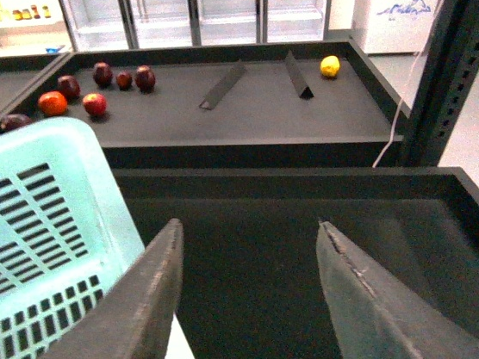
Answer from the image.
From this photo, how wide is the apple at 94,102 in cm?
7.2 centimetres.
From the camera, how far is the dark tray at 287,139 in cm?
82.6 centimetres.
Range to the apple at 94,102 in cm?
109.6 centimetres.
